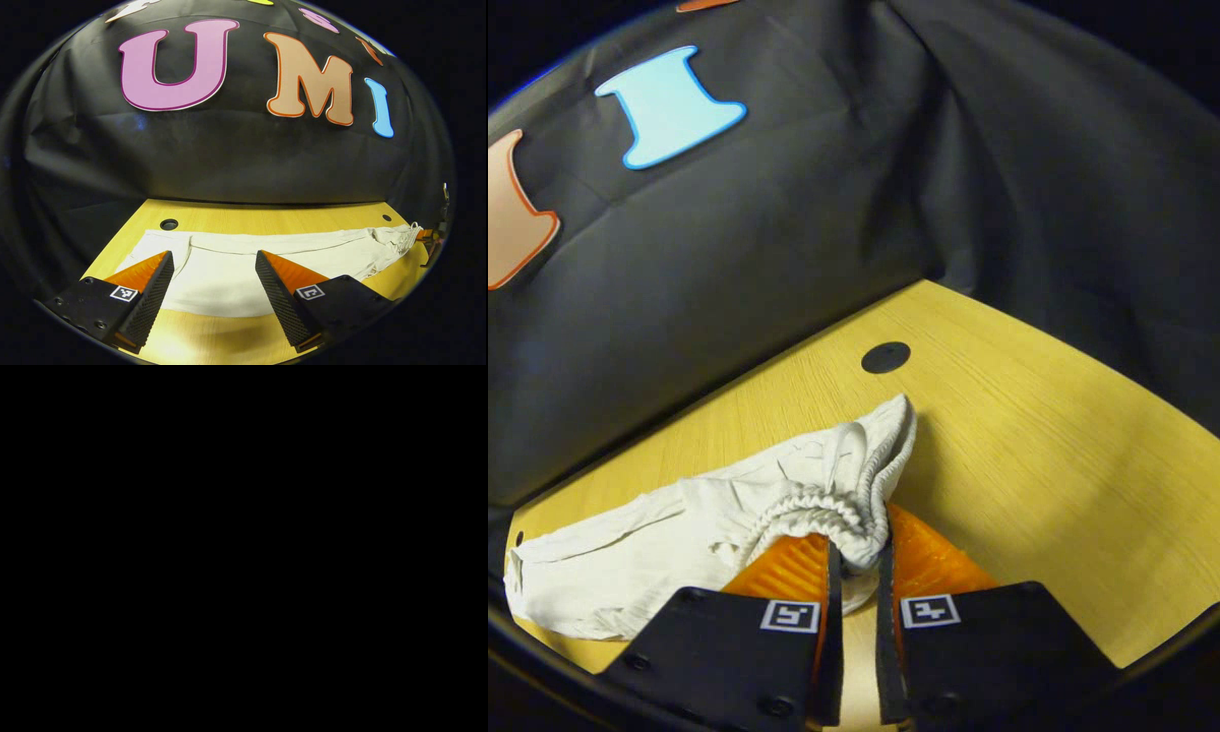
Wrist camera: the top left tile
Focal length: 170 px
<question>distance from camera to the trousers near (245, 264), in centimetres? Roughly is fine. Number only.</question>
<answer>30</answer>
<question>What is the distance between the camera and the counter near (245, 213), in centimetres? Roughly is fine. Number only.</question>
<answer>49</answer>
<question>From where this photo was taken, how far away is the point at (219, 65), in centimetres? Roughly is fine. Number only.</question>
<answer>26</answer>
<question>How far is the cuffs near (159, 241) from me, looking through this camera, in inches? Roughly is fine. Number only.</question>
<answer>13</answer>
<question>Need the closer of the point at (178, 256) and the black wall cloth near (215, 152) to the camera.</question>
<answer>point at (178, 256)</answer>
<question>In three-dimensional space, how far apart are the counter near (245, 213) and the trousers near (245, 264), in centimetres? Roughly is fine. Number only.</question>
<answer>21</answer>
